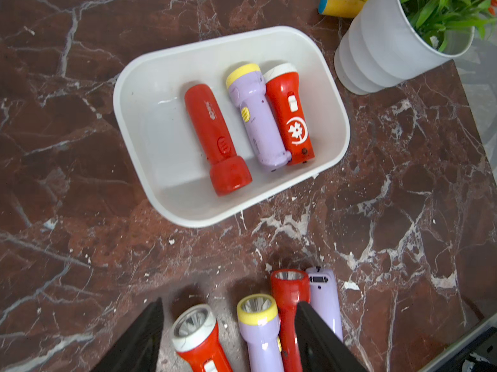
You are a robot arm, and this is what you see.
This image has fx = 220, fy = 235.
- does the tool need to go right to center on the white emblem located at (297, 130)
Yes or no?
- yes
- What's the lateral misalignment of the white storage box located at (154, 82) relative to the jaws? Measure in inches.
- left by 3.1 inches
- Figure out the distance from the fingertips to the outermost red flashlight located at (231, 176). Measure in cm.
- approx. 15.4 centimetres
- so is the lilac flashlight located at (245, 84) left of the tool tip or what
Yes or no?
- no
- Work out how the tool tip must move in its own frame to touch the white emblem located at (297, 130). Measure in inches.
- right by 3.5 inches, up by 1.1 inches and forward by 8.5 inches
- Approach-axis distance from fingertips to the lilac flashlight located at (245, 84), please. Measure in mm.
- approx. 220 millimetres
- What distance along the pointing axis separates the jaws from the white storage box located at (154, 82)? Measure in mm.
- approx. 193 millimetres
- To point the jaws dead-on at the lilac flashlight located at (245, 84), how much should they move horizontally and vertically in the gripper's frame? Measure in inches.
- right by 0.8 inches and up by 3.1 inches
